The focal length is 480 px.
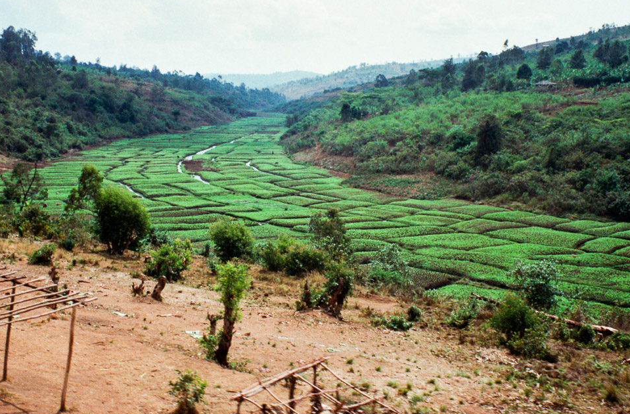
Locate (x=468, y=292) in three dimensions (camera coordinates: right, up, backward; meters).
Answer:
(7.95, -4.40, -25.54)

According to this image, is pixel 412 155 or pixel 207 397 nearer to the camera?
pixel 207 397

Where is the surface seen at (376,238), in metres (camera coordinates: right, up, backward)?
(4.54, -2.37, -36.38)

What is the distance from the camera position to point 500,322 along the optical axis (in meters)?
15.6

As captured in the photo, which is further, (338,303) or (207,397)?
(338,303)

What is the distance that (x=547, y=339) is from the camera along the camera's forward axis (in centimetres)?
1533

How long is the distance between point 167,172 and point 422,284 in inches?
1816

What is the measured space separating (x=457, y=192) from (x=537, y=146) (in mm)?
11144

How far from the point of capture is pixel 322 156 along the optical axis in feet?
249

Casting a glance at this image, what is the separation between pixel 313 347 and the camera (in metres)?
14.3

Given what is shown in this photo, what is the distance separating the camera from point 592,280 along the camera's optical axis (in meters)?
27.4

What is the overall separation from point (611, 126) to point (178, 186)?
48.1 metres

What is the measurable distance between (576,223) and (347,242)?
21.8m

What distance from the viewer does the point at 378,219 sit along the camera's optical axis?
4260 cm

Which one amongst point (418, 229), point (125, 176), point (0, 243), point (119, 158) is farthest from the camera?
point (119, 158)

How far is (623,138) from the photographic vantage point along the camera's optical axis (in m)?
47.9

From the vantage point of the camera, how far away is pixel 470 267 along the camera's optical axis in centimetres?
2957

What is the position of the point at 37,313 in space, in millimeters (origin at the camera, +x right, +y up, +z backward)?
(-8158, -3114, -13957)

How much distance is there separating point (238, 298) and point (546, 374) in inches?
317

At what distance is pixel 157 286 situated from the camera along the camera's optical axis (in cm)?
1691

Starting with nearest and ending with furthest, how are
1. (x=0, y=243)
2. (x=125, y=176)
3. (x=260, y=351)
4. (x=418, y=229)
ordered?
(x=260, y=351), (x=0, y=243), (x=418, y=229), (x=125, y=176)

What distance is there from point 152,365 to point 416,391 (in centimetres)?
618
